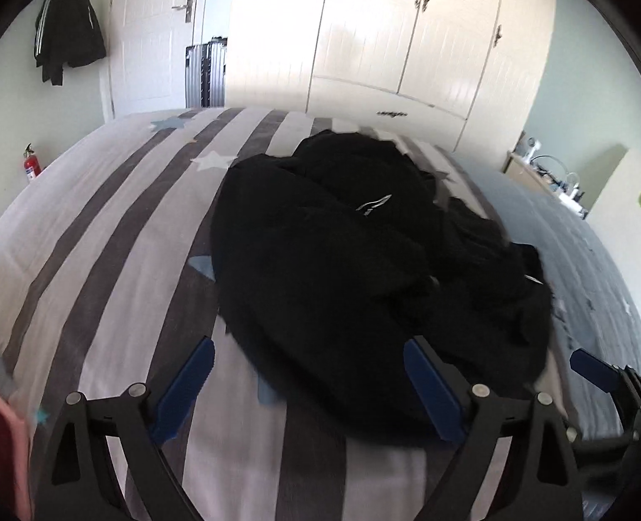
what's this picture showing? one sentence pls A wrist or gripper camera view of a bedroom, with black clothing bunched up on a bed and gripper fingers at the bottom of the frame.
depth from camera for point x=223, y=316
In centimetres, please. It's roughly 17.0 cm from the lens.
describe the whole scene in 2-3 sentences Some black clothing lies in a heap on a bed in a bedroom, with dark gripper fingers with blue pads in the foreground. Behind the bed are white wardrobe doors, a white door and a ribbed silver suitcase. A dark jacket hangs on the left, with a small red fire extinguisher below it.
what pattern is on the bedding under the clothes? Grey and white stripes with stars
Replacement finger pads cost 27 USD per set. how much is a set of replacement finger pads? A set costs 27 USD.
